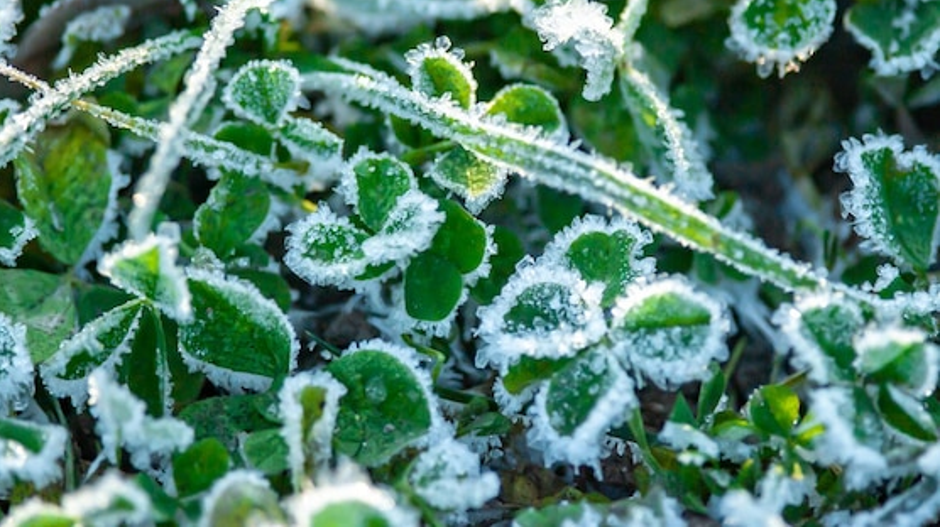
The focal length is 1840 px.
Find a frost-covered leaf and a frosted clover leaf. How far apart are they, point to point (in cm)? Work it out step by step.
Frost-covered leaf: at (66, 186), depth ≈ 21.3 cm
Frosted clover leaf: at (783, 12), depth ≈ 22.1 cm
Offset across the image ≈ 8.7 cm
Depth offset = 22.1 − 21.3 = 0.8 cm
Distance = √(offset across the image² + depth offset²) = √(8.7² + 0.8²) = 8.7 cm
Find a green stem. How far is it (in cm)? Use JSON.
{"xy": [579, 178], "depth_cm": 19.4}
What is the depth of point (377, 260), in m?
0.20
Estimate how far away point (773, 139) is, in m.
0.25
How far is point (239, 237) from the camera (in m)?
0.21
